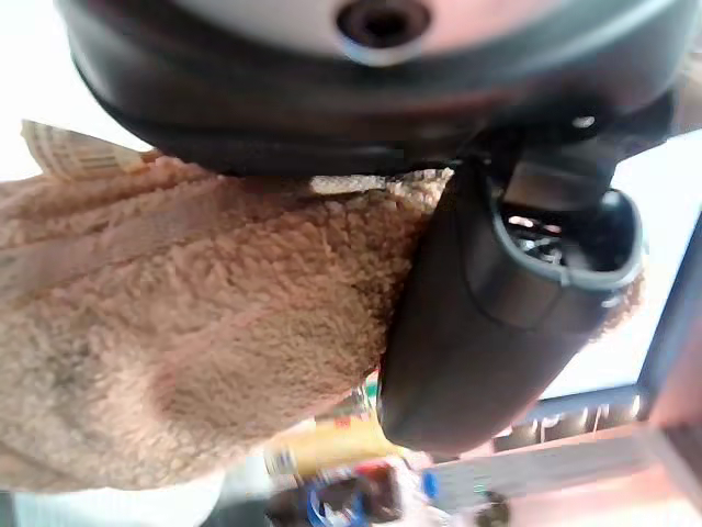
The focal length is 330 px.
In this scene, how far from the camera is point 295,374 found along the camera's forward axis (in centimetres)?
8.7

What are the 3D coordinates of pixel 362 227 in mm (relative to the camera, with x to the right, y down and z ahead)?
(-1, -11, 73)

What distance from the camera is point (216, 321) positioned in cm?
7.4

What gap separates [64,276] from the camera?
0.070 m

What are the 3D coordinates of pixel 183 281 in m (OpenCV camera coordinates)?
(-0.039, 0.001, 0.072)

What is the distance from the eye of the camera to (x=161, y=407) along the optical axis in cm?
8.6

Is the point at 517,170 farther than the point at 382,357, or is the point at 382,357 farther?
the point at 382,357

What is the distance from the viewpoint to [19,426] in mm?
73

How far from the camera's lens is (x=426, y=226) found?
0.248 feet

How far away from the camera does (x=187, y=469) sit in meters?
0.093

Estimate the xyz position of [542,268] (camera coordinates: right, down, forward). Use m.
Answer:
(0.028, -0.001, 0.052)

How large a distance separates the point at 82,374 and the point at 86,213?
35mm

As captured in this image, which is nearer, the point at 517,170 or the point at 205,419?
the point at 517,170

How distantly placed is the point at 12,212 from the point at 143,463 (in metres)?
0.071

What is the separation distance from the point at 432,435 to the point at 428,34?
88 millimetres

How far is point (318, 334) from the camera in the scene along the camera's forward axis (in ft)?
0.272

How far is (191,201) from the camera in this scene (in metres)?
0.074

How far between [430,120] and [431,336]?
43mm

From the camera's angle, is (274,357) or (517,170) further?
(274,357)

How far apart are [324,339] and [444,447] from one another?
0.155 feet
